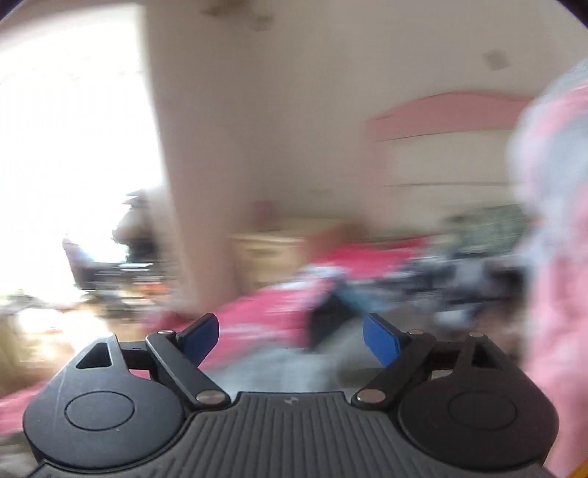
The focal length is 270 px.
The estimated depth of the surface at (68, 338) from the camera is 169 centimeters.
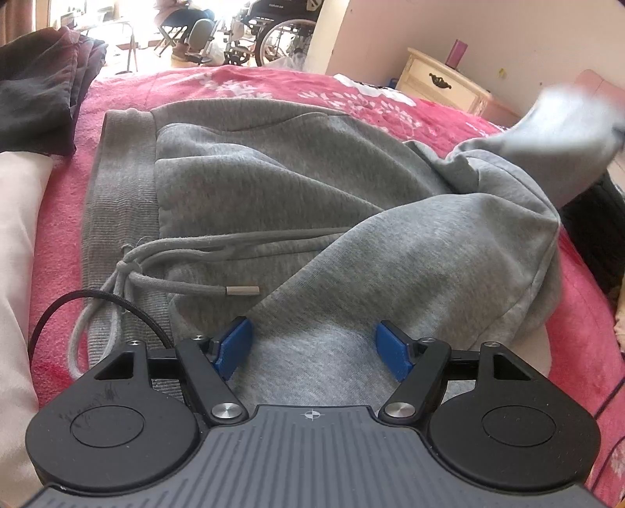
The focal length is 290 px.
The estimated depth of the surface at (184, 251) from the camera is 15 centimeters.
